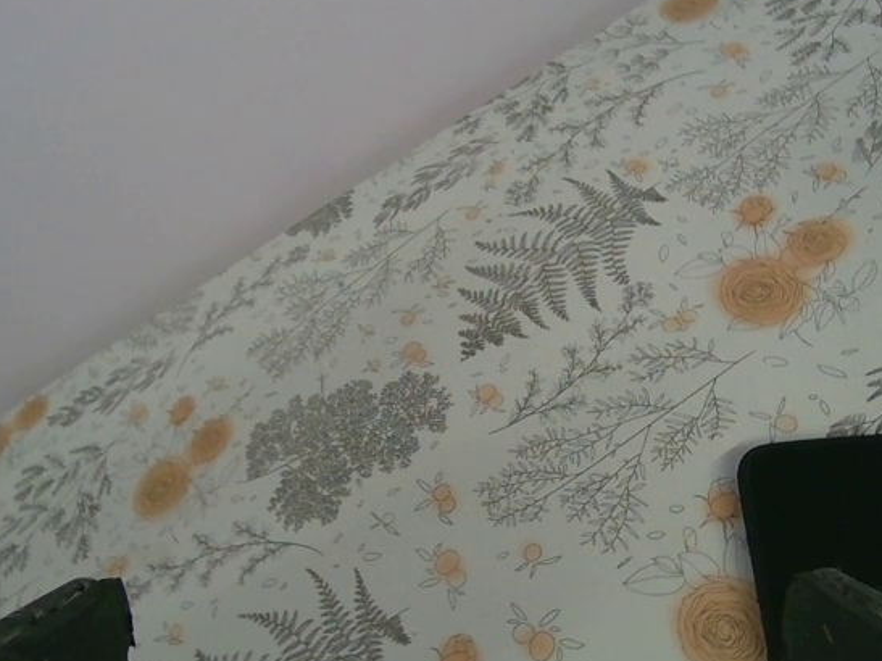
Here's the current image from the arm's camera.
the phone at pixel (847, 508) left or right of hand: Right.
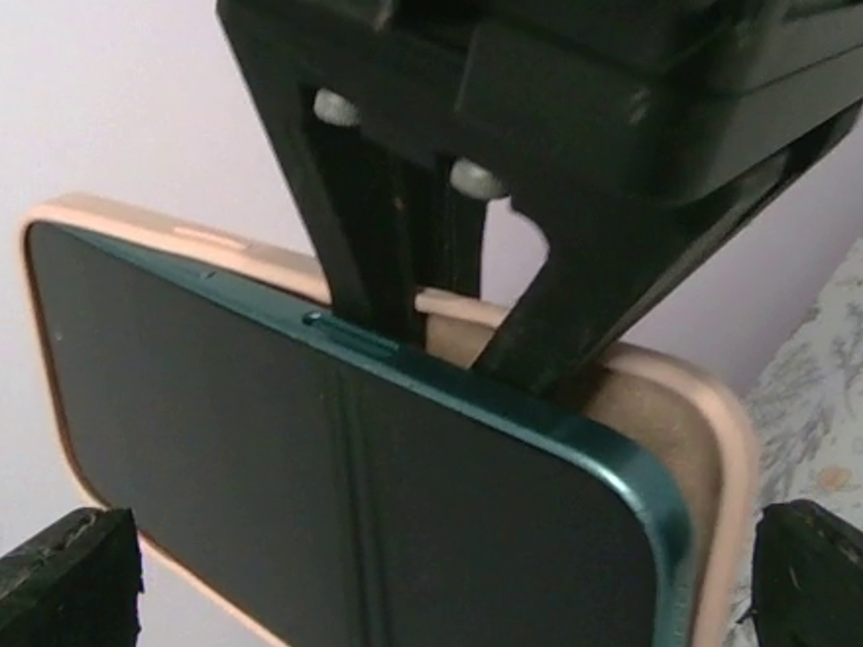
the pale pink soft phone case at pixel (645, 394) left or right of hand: Right.
